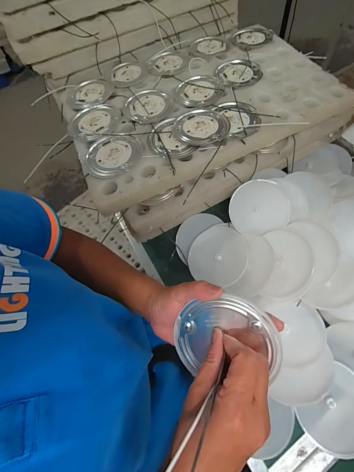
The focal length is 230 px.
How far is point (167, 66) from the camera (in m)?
0.56
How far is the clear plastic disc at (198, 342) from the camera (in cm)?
23.7
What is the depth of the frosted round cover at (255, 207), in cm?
43.7
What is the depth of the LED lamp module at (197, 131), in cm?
43.3
